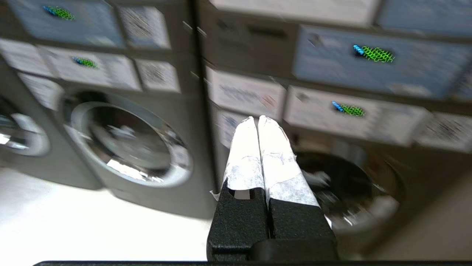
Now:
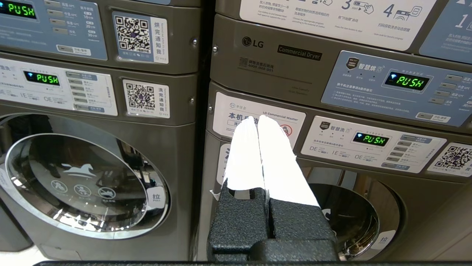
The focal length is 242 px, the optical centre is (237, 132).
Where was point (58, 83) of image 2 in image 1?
[95, 65]
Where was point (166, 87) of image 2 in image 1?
[170, 65]
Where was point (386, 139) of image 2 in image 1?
[361, 108]
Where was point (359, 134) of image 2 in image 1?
[334, 104]
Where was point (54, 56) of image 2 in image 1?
[87, 45]
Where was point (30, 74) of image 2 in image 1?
[75, 59]
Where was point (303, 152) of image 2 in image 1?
[287, 120]
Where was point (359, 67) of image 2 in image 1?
[321, 41]
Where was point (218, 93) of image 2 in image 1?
[209, 68]
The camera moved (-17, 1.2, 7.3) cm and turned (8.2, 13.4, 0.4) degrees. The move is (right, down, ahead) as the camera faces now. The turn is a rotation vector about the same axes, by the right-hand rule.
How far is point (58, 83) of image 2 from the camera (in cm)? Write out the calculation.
Match in image 1: (95, 65)
Lens distortion: small
Corrected for the turn = (95, 65) rotated by (-8.2, -13.4, -0.4) degrees = (11, 94)
Disparity in x = 11 - 58 = -47 px
Pixels from centre = 11 - 237 = -226 px
Depth = (focal length × move right - pixels from centre × move ahead) / disparity = (242 × (-17) - (-226) × 7.3) / (-47) = (-4114 - (-1649.8)) / (-47) = -2464.2 / (-47) = 52.4 cm
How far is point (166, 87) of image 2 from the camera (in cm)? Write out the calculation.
Match in image 1: (170, 65)
Lens distortion: small
Corrected for the turn = (170, 65) rotated by (-8.2, -13.4, -0.4) degrees = (106, 97)
Disparity in x = 106 - 166 = -60 px
Pixels from centre = 106 - 237 = -131 px
Depth = (focal length × move right - pixels from centre × move ahead) / disparity = (242 × (-17) - (-131) × 7.3) / (-60) = (-4114 - (-956.3)) / (-60) = -3157.7 / (-60) = 52.6 cm
